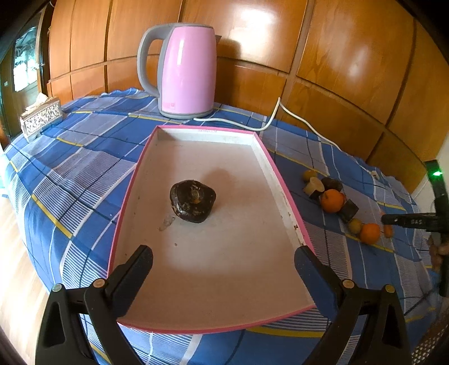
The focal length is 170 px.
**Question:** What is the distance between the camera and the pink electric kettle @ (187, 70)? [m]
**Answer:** 0.293 m from the camera.

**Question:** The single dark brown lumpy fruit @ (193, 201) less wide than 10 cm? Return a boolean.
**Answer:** True

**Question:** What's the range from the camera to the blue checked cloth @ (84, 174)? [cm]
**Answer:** About 20.8 cm.

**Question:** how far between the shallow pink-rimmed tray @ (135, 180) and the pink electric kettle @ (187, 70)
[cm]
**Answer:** Somewhere around 27.3 cm.

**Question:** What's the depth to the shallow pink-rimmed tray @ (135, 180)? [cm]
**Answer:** I'd estimate 18.6 cm.

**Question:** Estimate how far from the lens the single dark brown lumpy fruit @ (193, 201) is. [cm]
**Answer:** Depth: 17.5 cm.

